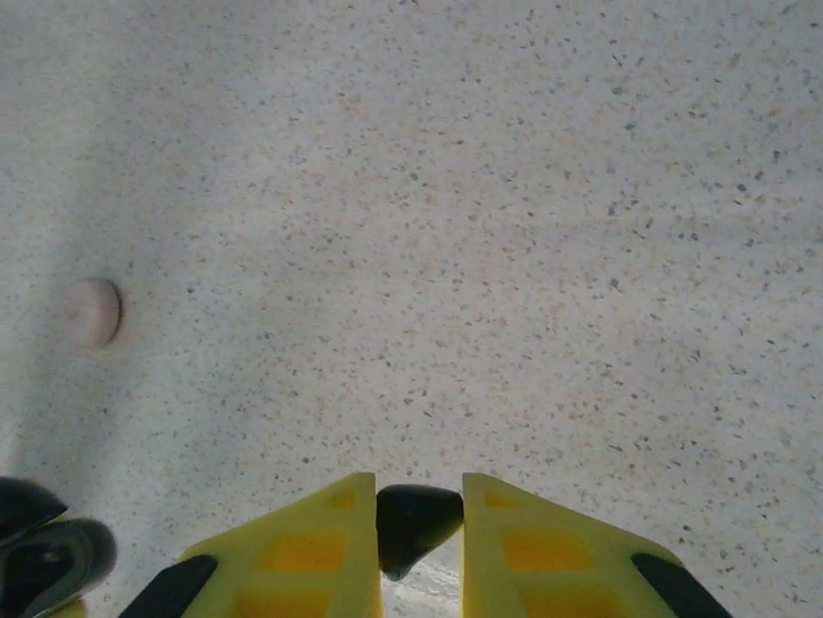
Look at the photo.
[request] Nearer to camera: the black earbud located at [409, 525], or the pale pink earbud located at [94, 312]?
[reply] The black earbud, it seems.
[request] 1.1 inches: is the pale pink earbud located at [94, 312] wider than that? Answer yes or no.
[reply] Yes
